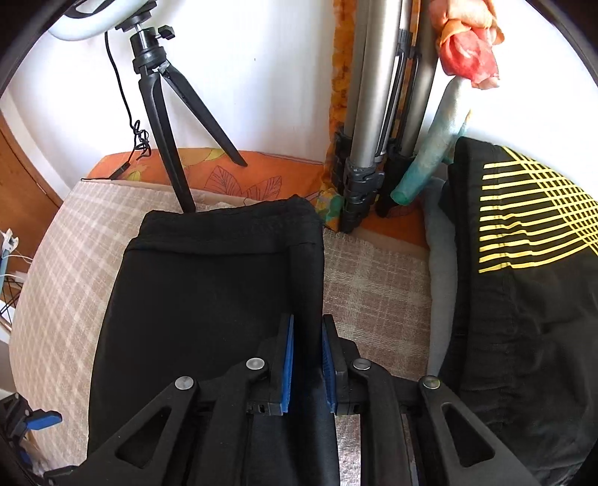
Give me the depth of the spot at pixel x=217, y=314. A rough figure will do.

6 inches

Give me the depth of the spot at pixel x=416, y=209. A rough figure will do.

8 inches

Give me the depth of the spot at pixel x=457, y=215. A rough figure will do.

4 inches

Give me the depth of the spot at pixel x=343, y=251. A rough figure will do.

7 inches

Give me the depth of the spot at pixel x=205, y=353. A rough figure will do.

5 inches

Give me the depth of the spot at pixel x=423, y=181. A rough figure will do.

5 inches

